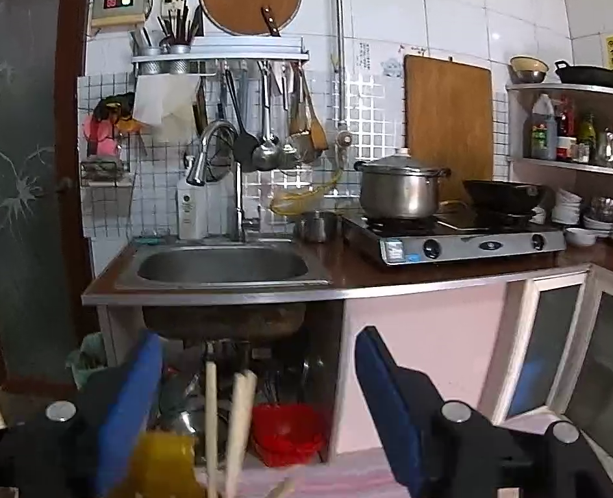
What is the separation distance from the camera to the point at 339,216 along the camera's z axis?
4.563 ft

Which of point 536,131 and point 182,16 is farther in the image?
point 536,131

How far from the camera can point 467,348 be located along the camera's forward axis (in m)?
1.160

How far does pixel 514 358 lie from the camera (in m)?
1.143

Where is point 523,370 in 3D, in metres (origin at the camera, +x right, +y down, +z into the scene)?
(0.749, 0.415, 1.181)

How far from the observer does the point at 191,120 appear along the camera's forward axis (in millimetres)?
1203

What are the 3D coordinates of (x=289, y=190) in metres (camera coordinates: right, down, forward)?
(-0.059, -0.205, 1.395)

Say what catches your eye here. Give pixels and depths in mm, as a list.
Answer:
- gas stove (455, 237): 1070 mm
- dark door (19, 172): 1217 mm
- pot (399, 187): 1098 mm
- red basket (289, 439): 1087 mm
- steel sink (221, 267): 1082 mm

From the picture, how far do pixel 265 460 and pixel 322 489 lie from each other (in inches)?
12.06

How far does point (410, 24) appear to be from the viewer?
4.540 ft

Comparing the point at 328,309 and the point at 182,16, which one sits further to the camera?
the point at 182,16

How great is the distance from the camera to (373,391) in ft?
0.354

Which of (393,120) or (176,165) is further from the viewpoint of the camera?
(393,120)

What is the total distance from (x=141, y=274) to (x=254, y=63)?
0.804 m

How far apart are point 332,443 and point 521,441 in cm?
109.8

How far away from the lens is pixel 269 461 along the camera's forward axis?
3.492 ft

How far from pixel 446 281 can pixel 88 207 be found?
1.210 m

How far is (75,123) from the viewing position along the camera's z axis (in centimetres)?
121.0
